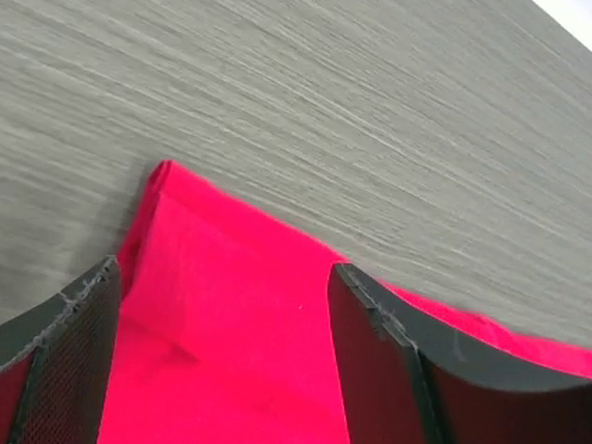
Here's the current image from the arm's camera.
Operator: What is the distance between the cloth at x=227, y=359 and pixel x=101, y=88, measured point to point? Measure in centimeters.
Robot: 13.2 cm.
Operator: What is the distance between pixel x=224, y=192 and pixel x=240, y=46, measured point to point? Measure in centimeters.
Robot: 8.1 cm.
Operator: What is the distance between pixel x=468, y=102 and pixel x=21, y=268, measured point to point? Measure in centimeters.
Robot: 32.0 cm.
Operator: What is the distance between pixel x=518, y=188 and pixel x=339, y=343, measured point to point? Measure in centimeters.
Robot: 32.2 cm.
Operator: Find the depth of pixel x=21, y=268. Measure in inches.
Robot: 7.8 in.
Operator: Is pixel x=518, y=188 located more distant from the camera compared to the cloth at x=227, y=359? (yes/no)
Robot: Yes.
